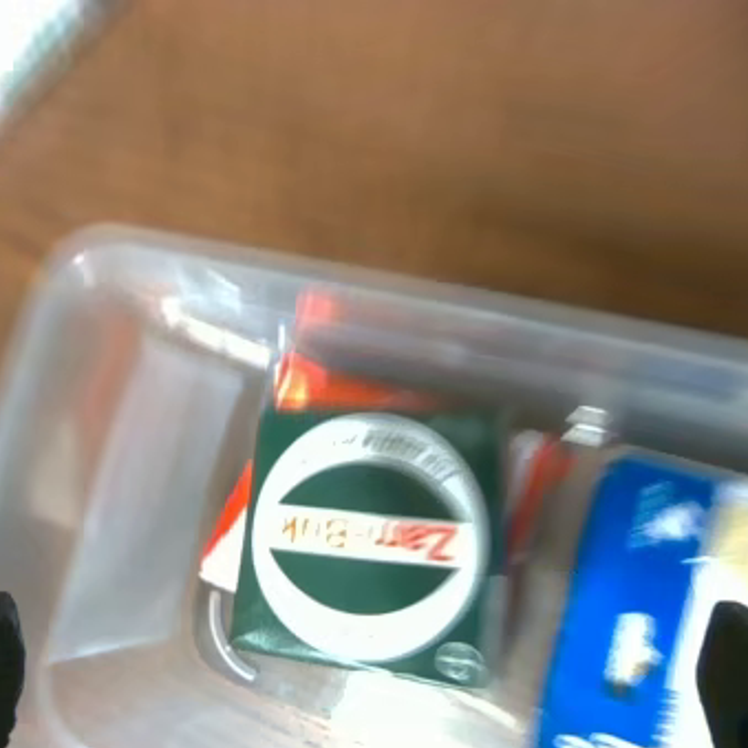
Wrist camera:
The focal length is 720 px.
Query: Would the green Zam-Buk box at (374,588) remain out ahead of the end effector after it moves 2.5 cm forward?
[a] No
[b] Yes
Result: b
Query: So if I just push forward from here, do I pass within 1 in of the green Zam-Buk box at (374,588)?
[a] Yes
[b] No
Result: b
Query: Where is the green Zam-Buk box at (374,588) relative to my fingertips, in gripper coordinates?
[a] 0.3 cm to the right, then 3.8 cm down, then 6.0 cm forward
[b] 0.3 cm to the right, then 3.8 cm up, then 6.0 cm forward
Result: a
